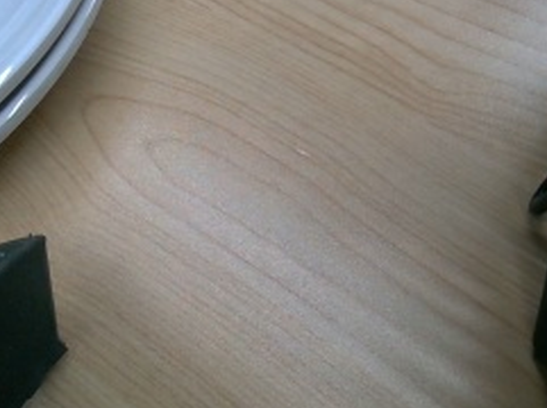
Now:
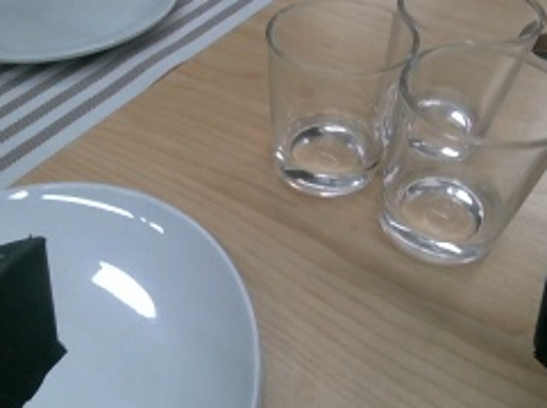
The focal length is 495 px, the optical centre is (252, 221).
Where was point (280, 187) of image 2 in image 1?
out of view
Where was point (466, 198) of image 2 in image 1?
out of view
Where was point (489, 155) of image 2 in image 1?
out of view
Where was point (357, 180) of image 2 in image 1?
out of view
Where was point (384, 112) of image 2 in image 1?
out of view
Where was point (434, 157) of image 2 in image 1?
out of view
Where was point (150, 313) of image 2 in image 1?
out of view
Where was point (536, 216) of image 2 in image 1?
out of view
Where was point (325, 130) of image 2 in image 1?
out of view
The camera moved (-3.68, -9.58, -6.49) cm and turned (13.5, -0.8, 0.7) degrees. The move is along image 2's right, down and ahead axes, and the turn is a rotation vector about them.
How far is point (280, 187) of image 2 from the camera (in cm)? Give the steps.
Same point in image 1: out of view, so can't triangulate
Depth: about 29.0 cm
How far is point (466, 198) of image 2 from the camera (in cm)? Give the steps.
Same point in image 1: out of view, so can't triangulate
Depth: about 21.4 cm
